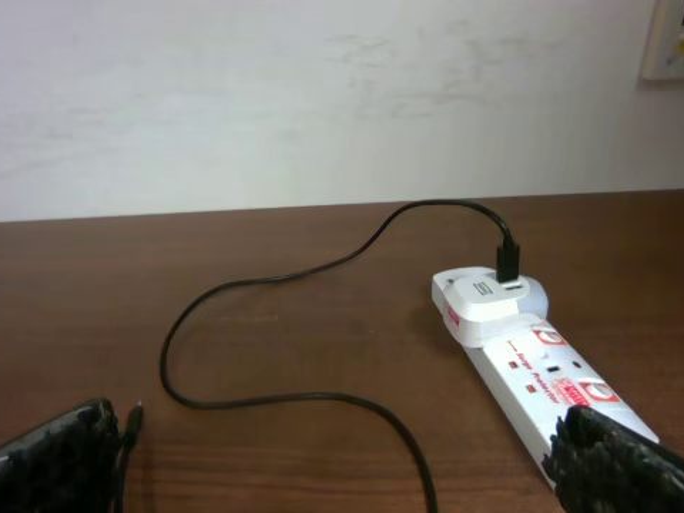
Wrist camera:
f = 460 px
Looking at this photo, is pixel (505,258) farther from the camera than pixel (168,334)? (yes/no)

no

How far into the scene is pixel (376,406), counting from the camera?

about 31.6 cm

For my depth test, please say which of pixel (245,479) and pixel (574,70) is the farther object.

pixel (574,70)

